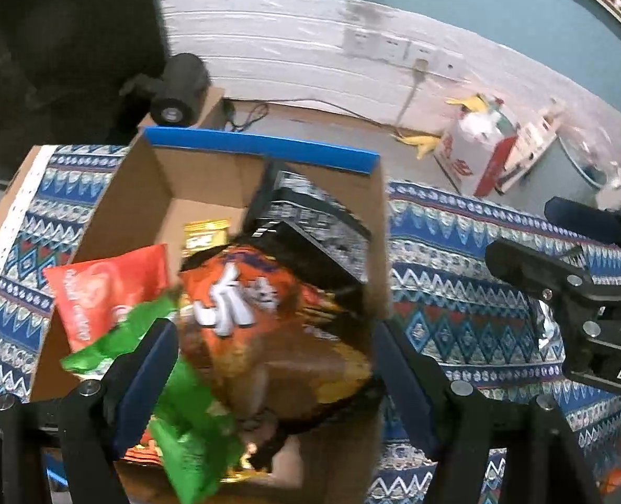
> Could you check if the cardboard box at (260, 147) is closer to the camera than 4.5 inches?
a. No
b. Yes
a
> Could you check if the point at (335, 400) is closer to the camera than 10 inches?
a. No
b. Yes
b
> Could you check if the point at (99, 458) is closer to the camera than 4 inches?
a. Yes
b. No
a
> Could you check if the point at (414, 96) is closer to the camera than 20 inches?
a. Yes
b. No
b
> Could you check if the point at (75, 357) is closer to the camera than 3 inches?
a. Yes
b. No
b
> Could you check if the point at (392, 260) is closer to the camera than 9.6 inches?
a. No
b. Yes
a
